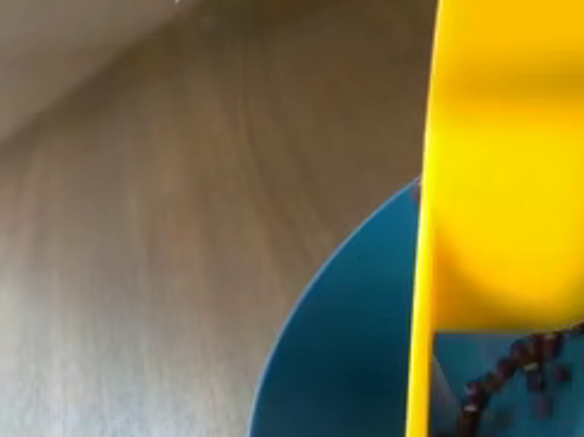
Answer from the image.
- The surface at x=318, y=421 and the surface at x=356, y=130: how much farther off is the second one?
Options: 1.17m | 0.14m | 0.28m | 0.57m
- 0.28m
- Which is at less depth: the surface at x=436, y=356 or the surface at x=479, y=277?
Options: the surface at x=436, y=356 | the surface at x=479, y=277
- the surface at x=479, y=277
